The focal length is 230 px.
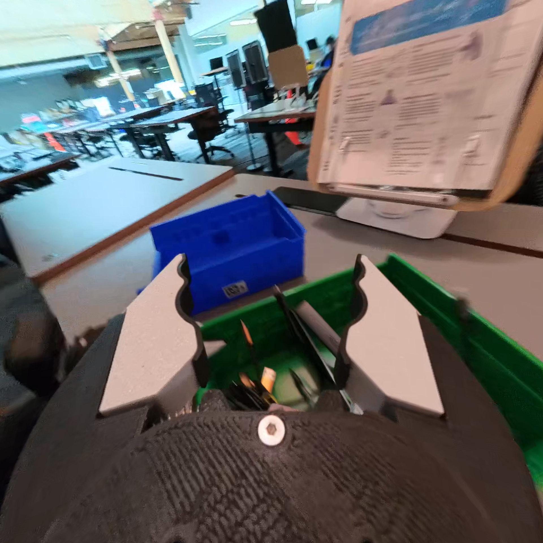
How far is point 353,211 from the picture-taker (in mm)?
573

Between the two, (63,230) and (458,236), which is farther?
(63,230)

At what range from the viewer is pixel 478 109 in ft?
1.086

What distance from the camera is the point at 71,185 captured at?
129.2 centimetres

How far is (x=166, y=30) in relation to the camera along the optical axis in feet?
16.211

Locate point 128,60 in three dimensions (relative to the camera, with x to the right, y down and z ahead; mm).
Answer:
(-3076, -4552, 4912)

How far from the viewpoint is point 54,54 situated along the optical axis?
4.311 metres

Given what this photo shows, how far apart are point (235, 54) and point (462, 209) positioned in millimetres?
3124

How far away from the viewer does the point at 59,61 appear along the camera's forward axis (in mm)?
4504

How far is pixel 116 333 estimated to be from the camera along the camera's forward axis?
77 millimetres

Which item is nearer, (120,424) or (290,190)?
(120,424)

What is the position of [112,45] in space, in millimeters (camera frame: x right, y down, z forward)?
(-3258, -4653, 4683)

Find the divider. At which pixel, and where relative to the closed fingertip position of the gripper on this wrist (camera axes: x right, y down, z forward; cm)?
(293, 317), offset (2.8, 7.2, 13.2)

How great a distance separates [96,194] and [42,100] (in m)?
5.936

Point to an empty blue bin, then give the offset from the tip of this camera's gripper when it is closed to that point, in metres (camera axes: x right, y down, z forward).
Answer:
(235,243), offset (-0.090, -0.054, 0.414)

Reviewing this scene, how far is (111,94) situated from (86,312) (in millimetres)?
6682

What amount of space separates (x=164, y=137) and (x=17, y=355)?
4378 millimetres

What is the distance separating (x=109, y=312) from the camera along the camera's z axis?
47.2 centimetres

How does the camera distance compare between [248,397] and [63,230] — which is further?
[63,230]
